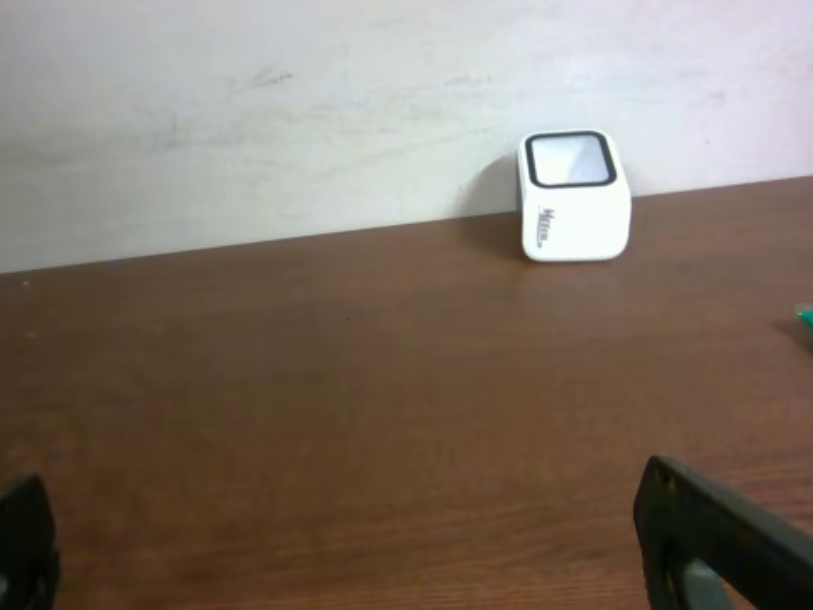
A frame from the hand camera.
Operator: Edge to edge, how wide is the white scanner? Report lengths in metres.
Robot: 0.089 metres
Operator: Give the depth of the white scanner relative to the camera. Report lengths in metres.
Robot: 0.481 metres
